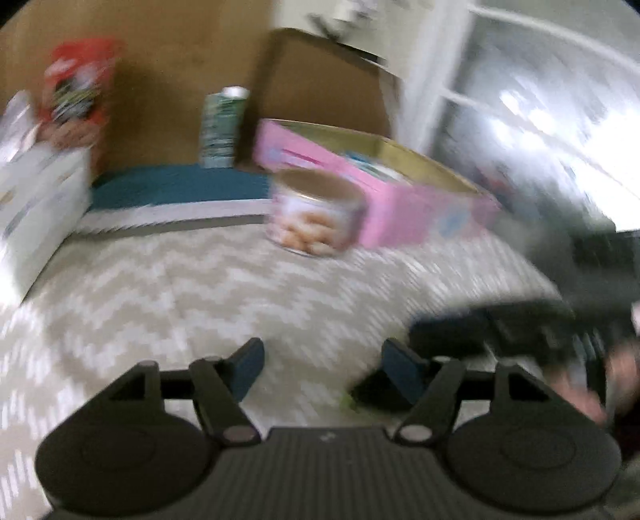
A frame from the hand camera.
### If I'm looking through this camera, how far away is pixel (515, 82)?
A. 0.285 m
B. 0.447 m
B.

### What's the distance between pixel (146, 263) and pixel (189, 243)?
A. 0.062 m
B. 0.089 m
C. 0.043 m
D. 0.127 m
C.

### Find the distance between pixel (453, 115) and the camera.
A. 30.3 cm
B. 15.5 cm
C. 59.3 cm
C.

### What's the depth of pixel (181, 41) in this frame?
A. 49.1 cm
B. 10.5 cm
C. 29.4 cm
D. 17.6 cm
C.

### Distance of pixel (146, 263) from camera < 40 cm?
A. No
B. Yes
B.

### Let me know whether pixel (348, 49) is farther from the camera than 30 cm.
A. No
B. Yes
B.

